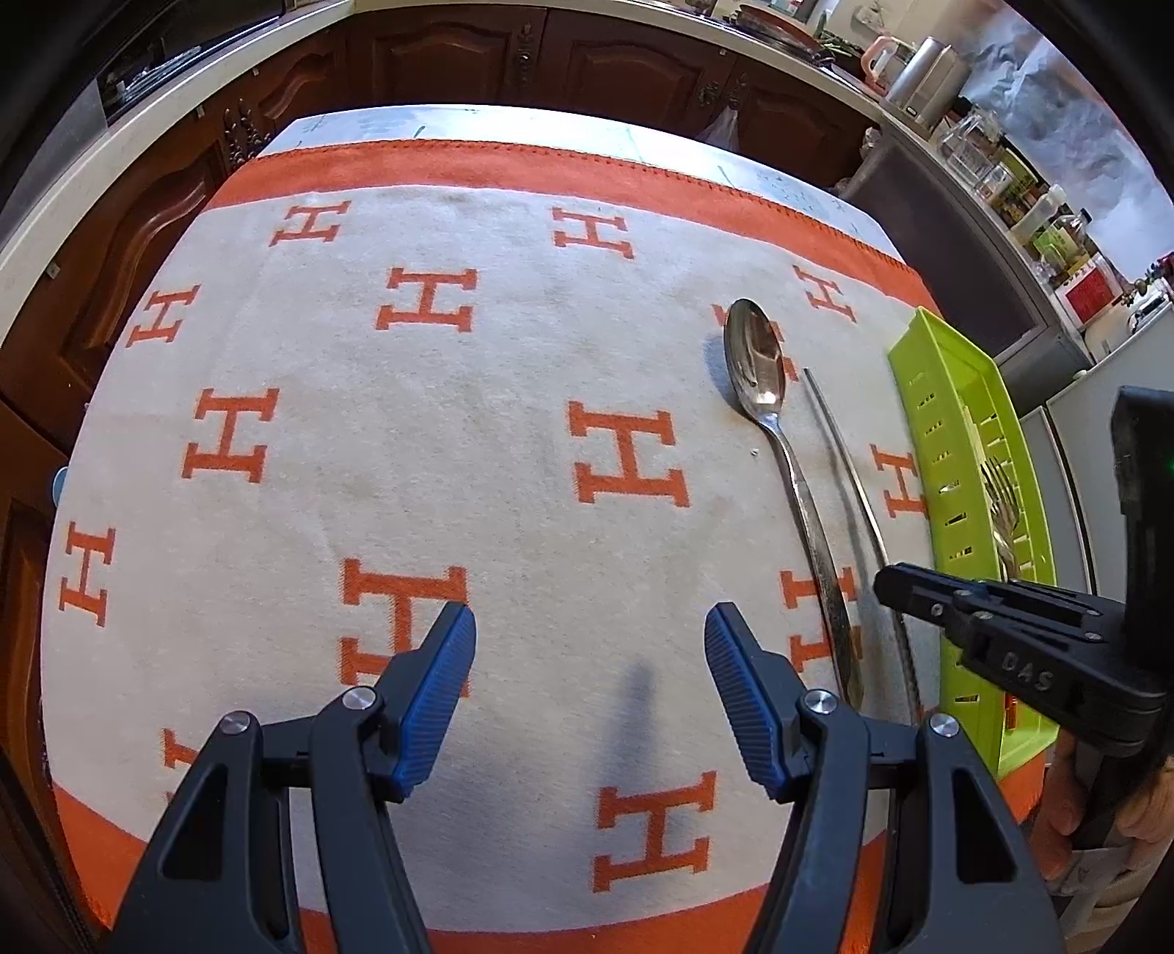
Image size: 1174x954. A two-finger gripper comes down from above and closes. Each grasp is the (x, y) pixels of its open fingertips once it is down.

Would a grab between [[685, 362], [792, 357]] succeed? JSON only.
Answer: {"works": true}

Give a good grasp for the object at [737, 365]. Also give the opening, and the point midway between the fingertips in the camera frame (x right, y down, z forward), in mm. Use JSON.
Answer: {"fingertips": [[707, 380], [788, 368]], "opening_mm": 57, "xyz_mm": [84, -62, 210]}

